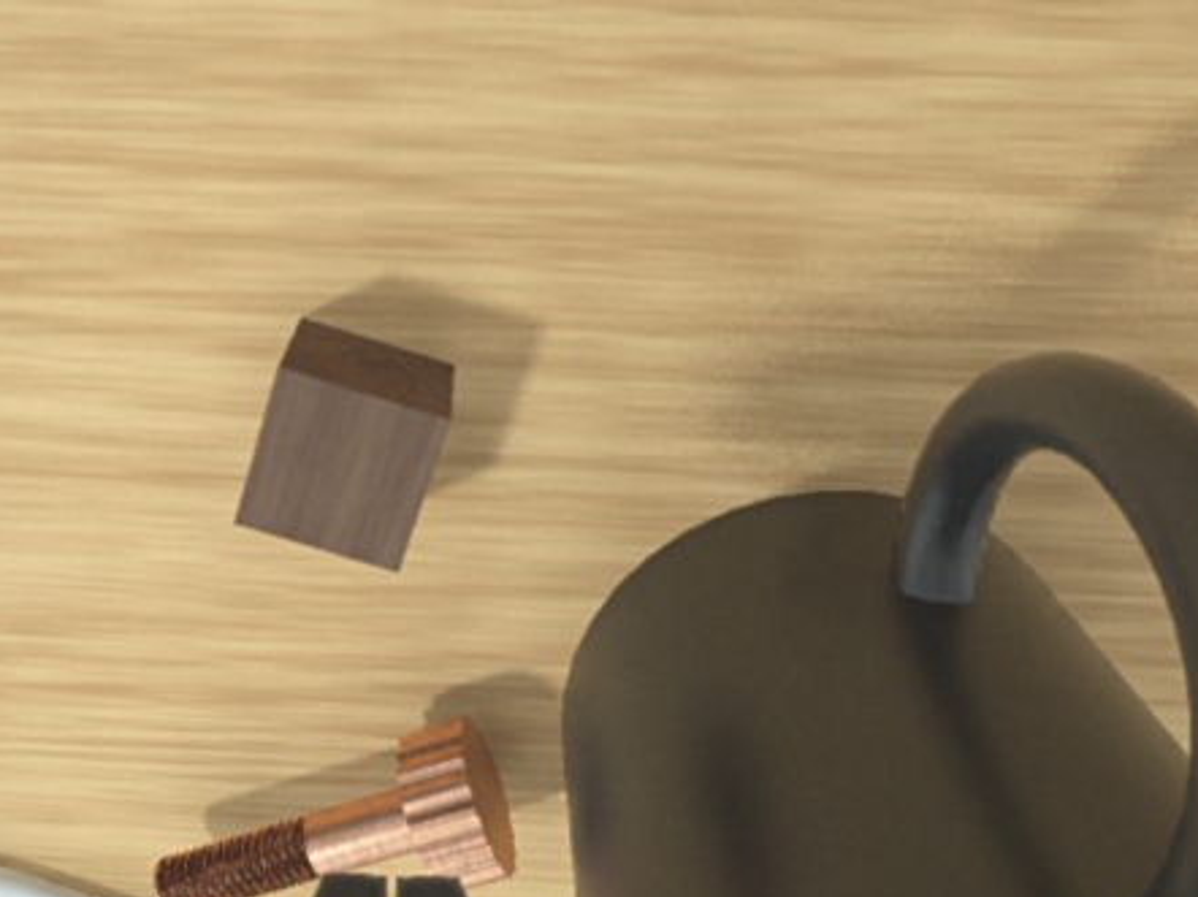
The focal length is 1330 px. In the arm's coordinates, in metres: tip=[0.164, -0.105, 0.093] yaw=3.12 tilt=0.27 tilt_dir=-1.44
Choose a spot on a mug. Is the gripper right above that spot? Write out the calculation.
Mug: at (936, 719)
Going straight down, the gripper lands at: (427, 527)
Gap right in the picture ~ 0.053 m
Gap up in the picture ~ 0.009 m (as if seen from straight overhead; perspective puts the point's pixel below the landing spot)
Picture right, in the arm's axes = (cos(yaw), sin(yaw)) = (cos(3.12), sin(3.12)) = (-1.000, 0.022)
Picture up, in the arm's axes = (-sin(yaw), cos(yaw)) = (-0.022, -1.000)
Move = gap right * picture right + gap up * picture up = 0.053 * (-1.000, 0.022) + 0.009 * (-0.022, -1.000) = (-0.053, -0.008) m
Target = tip + move = (0.164, -0.105) + (-0.053, -0.008) = (0.111, -0.113) m
Distance to move = sqrt((-0.053)**2 + (-0.008)**2) = 0.054 m
Lined up (within 0.02 m)? 0.054 >= 0.02, so no
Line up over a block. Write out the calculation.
Block: at (348, 445)
Going straight down, the gripper lands at: (427, 527)
Gap right in the picture ~ -0.009 m
Gap up in the picture ~ 0.021 m
Picture right, in the arm's axes = (cos(yaw), sin(yaw)) = (cos(3.12), sin(3.12)) = (-1.000, 0.022)
Picture up, in the arm's axes = (-sin(yaw), cos(yaw)) = (-0.022, -1.000)
Move = gap right * picture right + gap up * picture up = -0.009 * (-1.000, 0.022) + 0.021 * (-0.022, -1.000) = (0.009, -0.021) m
Target = tip + move = (0.164, -0.105) + (0.009, -0.021) = (0.173, -0.126) m
Distance to move = sqrt(0.009**2 + (-0.021)**2) = 0.023 m
Lined up before moving (within 0.02 m)? 0.023 >= 0.02, so no
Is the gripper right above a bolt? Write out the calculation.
Bolt: at (424, 817)
Going straight down, the gripper lands at: (427, 527)
Gap right in the picture ~ 0.002 m
Gap up in the picture ~ -0.034 m
Picture right, in the arm's axes = (cos(yaw), sin(yaw)) = (cos(3.12), sin(3.12)) = (-1.000, 0.022)
Picture up, in the arm's axes = (-sin(yaw), cos(yaw)) = (-0.022, -1.000)
Move = gap right * picture right + gap up * picture up = 0.002 * (-1.000, 0.022) + (-0.034) * (-0.022, -1.000) = (-0.001, 0.034) m
Target = tip + move = (0.164, -0.105) + (-0.001, 0.034) = (0.163, -0.071) m
Distance to move = sqrt((-0.001)**2 + 0.034**2) = 0.034 m
Lined up (within 0.02 m)? 0.034 >= 0.02, so no
